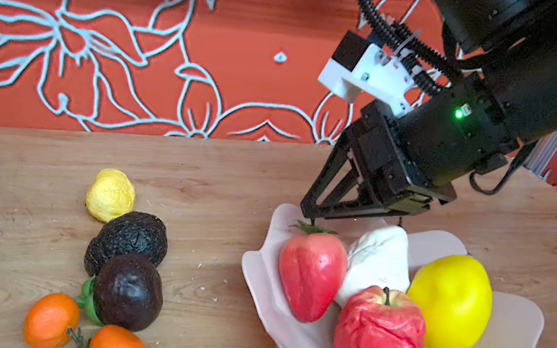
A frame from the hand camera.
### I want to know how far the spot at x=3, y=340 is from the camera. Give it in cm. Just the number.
27.8

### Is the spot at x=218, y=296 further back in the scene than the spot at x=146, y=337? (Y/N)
Y.

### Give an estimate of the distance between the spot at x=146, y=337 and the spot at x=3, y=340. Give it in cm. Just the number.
11.6

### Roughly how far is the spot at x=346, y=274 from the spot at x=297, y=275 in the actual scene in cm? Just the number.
4.8

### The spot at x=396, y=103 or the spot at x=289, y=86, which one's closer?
spot at x=396, y=103

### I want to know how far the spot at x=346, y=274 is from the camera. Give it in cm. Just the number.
36.6

